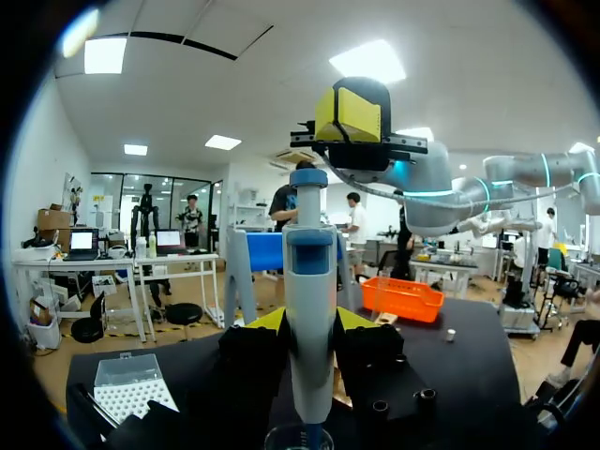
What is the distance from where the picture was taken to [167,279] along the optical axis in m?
2.289

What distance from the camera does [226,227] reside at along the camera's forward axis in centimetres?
475.9

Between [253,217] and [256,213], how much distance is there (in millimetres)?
128

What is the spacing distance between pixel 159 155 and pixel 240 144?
2.181 m

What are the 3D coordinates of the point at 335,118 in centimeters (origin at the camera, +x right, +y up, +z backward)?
(1.3, 5.8, -8.6)

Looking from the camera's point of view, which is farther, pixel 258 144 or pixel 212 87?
pixel 258 144

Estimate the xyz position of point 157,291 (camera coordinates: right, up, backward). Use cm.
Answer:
(-110.8, -41.2, -110.3)

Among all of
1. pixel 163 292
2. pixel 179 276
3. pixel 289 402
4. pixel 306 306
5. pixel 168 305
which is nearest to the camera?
pixel 306 306

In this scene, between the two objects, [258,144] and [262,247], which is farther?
[258,144]

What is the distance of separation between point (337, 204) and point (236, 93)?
4633mm

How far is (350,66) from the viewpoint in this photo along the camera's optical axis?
1.369 m

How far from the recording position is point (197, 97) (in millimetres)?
1807

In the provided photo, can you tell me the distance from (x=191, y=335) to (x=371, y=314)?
1676mm

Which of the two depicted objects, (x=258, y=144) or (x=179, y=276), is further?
(x=258, y=144)

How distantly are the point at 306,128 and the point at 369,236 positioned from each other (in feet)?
11.972

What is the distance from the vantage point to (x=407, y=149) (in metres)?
0.158

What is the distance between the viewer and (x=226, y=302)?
356 mm

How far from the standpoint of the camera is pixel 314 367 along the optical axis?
0.094 metres

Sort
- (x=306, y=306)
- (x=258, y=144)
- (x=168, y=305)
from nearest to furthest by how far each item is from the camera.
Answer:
(x=306, y=306) → (x=168, y=305) → (x=258, y=144)

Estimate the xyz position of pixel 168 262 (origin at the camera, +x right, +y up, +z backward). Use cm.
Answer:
(-114.2, -22.8, -130.5)

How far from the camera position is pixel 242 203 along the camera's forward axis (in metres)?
4.782

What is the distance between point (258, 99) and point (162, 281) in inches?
112.00

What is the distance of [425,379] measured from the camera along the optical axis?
0.265 meters
